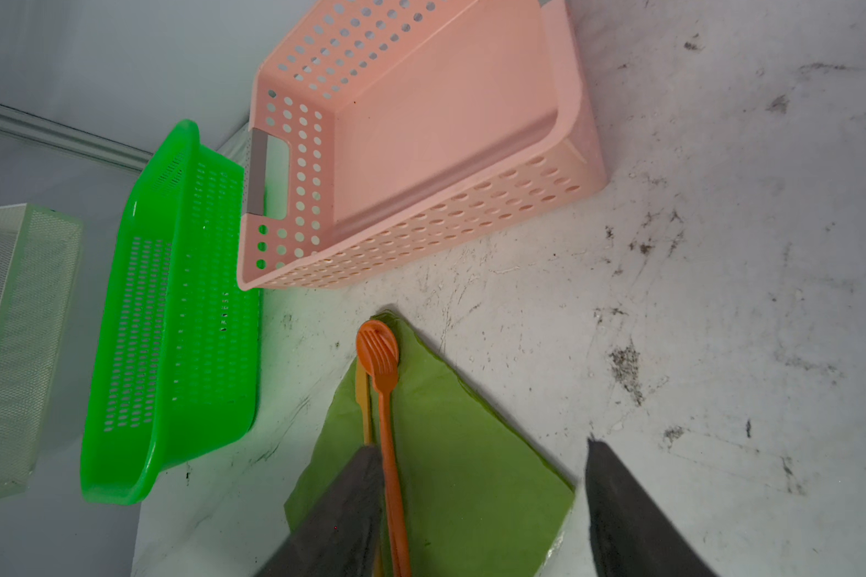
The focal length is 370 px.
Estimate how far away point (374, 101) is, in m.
0.373
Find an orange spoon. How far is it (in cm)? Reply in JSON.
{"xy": [376, 339], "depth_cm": 28.9}
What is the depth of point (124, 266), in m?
0.509
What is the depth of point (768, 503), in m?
0.155
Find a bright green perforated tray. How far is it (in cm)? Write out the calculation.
Location: (177, 358)
Opposite edges: (162, 469), (210, 150)
Span in pixels = sqrt((210 - 162)**2 + (469 - 150)**2) = 323 px
Physical span ~ 30.0 cm
Depth = focal length * physical span / span in pixels = 370 * 30.0 / 323 = 34.4 cm
